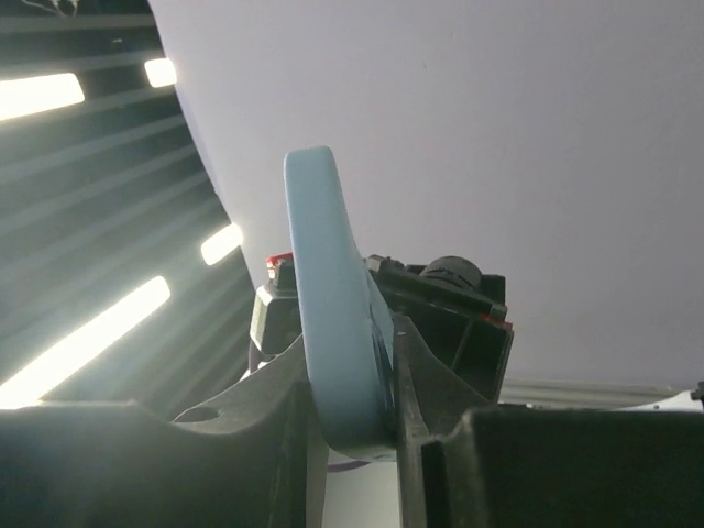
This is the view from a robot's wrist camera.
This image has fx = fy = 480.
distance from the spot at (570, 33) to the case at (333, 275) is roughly 59.1 centimetres
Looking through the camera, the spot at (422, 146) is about 69.7 centimetres away.
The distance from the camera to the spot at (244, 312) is 289.9 centimetres.
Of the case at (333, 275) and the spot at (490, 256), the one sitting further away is the spot at (490, 256).
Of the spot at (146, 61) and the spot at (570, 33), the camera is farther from the spot at (146, 61).
